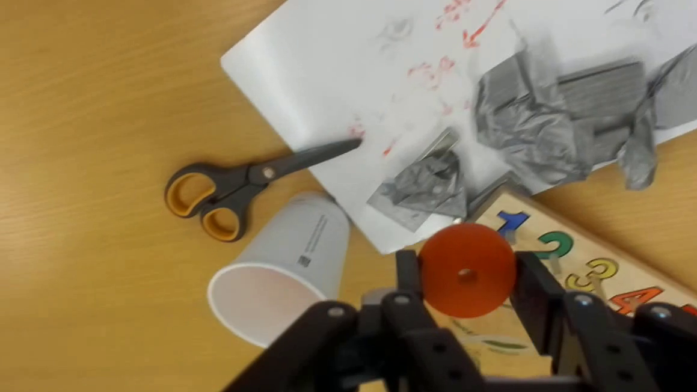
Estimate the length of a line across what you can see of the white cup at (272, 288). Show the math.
Actual size ≈ 12.3 cm
Edges: (230, 330), (347, 216)
Size in the image = √((347 - 230)² + (330 - 216)²) = 163 px
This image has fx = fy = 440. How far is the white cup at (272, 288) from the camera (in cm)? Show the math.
Depth = focal length × actual size / size in the image = 440 × 12.3 / 163 = 33.2 cm
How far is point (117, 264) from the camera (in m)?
0.477
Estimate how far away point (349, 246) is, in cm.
39.8
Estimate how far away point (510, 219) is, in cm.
31.4
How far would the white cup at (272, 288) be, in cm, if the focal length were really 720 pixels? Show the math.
Depth = focal length × actual size / size in the image = 720 × 12.3 / 163 = 54.3 cm
